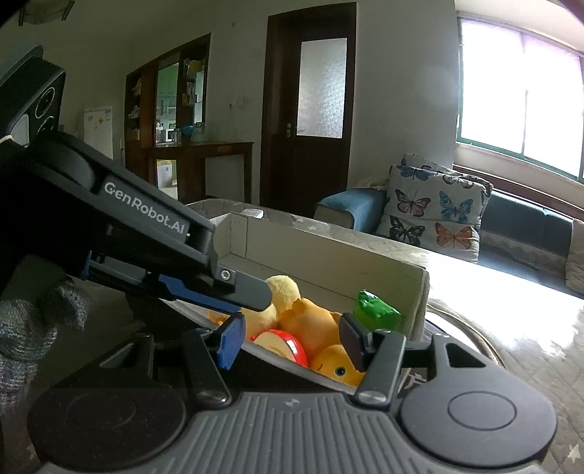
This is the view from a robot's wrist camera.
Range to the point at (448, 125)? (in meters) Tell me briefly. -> Estimated at 1.48 m.
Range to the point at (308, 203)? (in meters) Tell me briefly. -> Estimated at 2.46 m.
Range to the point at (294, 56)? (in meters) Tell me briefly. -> Estimated at 2.12 m.
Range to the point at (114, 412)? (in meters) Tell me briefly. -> Estimated at 0.04 m.
